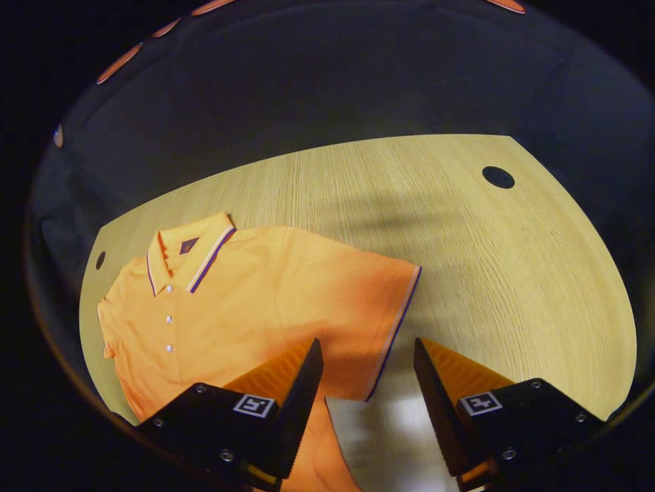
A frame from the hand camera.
<question>What's the depth of the surface at <181, 306> in this frame in centimetres? Answer in a sentence.</question>
<answer>It's about 22.7 centimeters away.</answer>
<question>Please compute the straight-line distance between the surface at <551, 238> and the surface at <361, 240>. Use centimetres. Tell me briefly.</question>
<answer>approx 24.9 centimeters</answer>
<question>camera distance: the surface at <525, 308> less than the surface at <551, 238>?</question>
<answer>Yes.</answer>
